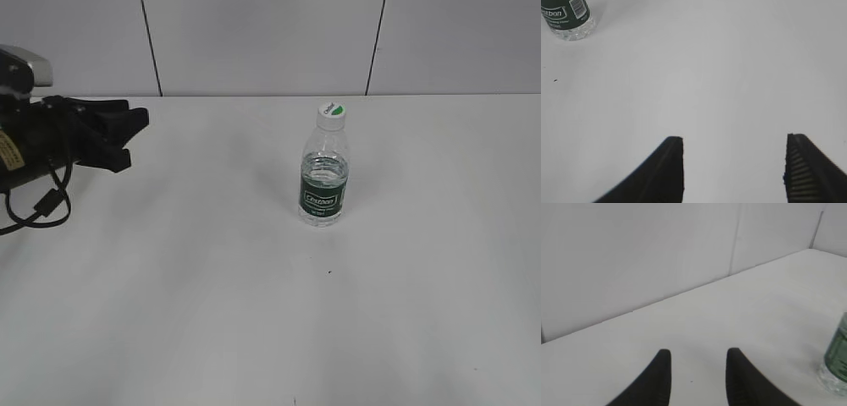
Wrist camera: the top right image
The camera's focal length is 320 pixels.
What forward distance along the tool axis separates the fingertips from the bottle located at x=562, y=2?
Answer:
13.7 inches
how far to strafe and how far to raise or lower to aim at the bottle located at x=562, y=2
Answer:
8.9 inches left, 0.1 inches up
